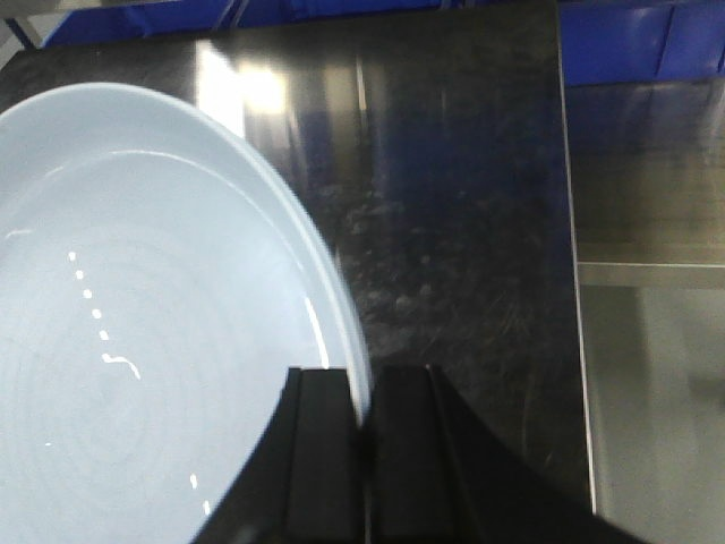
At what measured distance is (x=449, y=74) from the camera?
478 millimetres

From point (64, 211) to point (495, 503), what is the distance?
151 mm

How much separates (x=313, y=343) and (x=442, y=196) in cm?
28.2

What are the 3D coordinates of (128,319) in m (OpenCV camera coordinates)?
(-0.070, 0.020, 0.163)

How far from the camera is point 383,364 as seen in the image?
0.310 metres

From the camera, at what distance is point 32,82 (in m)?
0.612

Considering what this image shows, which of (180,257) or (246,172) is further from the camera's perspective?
(180,257)

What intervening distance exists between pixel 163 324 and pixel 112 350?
0.064 ft

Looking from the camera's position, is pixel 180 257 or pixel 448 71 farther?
pixel 448 71

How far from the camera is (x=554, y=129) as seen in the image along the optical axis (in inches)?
15.59

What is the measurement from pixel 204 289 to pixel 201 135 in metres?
0.043

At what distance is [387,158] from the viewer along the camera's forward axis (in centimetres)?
44.5

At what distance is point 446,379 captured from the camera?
0.105 meters

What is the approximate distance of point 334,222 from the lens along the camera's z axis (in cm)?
40.9

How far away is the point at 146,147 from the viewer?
0.496 ft

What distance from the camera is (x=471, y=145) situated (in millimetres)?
433

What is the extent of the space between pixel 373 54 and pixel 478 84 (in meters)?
0.126

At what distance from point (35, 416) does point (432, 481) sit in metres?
0.140

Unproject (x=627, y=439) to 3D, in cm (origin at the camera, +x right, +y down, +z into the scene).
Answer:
(45.5, 33.3, 99.9)

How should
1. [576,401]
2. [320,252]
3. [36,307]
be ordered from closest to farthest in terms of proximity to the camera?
[320,252], [36,307], [576,401]

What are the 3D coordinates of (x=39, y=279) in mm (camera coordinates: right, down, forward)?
(-100, 9, 171)

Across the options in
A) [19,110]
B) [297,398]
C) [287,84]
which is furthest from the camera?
[287,84]

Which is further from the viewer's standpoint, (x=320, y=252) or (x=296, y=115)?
(x=296, y=115)
